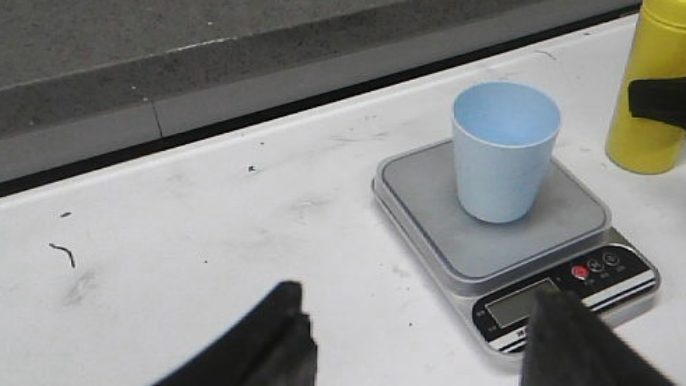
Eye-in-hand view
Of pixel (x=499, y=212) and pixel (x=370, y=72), pixel (x=370, y=72) is lower.
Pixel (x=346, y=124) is 0 cm above the table.
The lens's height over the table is 39 cm.
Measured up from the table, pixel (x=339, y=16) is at 9 cm.
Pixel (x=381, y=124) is 0 cm above the table.
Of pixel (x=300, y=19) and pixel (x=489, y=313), pixel (x=300, y=19) is higher.
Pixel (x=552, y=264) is 2 cm above the table.
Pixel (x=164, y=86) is 7 cm above the table.
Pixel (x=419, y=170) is 4 cm above the table.
